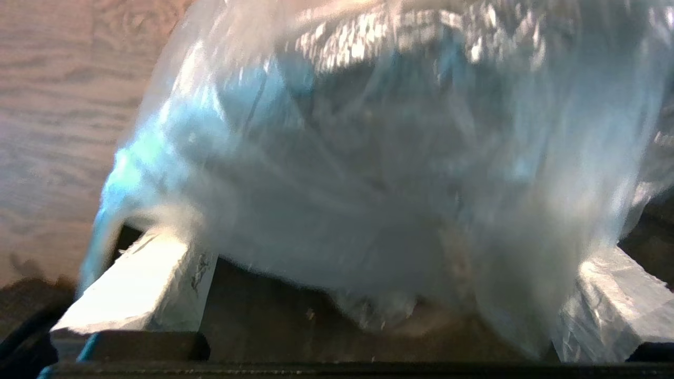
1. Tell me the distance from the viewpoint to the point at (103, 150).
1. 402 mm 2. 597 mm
1.
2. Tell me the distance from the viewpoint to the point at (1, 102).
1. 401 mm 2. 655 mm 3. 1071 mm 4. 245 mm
1.
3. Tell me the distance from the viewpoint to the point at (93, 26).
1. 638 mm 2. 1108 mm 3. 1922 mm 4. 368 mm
4.
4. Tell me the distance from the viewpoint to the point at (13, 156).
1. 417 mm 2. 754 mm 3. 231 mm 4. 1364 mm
1.
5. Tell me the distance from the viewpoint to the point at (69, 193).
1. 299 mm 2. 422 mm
2.
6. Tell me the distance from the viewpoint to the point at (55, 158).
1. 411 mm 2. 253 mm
1.
